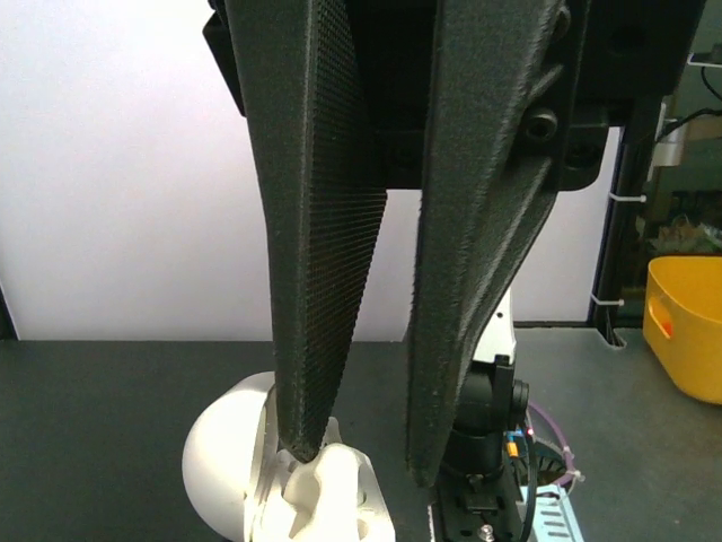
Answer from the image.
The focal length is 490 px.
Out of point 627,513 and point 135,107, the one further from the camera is point 135,107.
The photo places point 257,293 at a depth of 79.4 cm.
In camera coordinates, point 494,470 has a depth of 50.0 cm.
